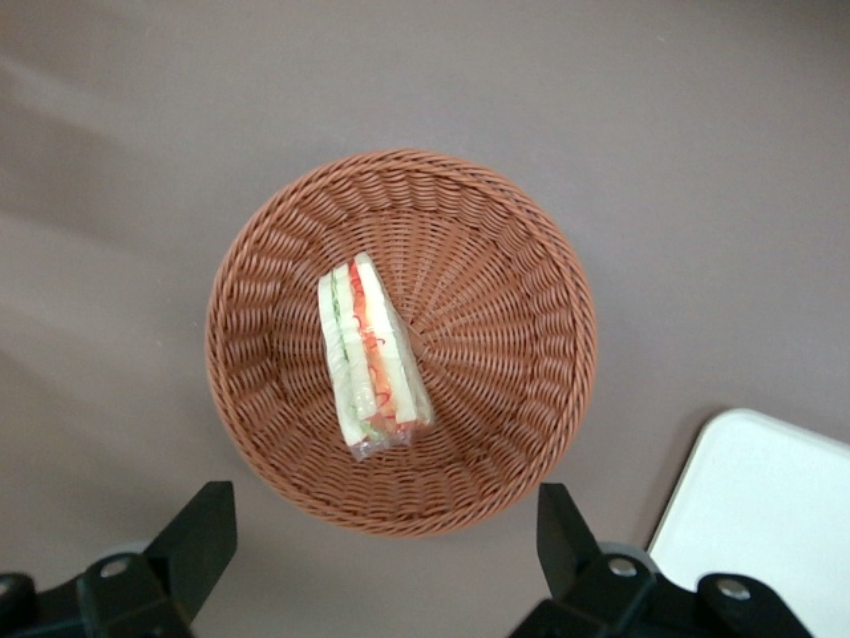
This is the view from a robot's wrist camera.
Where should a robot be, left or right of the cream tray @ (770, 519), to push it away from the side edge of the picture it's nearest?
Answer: right
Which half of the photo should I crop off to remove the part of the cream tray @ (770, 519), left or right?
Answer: right
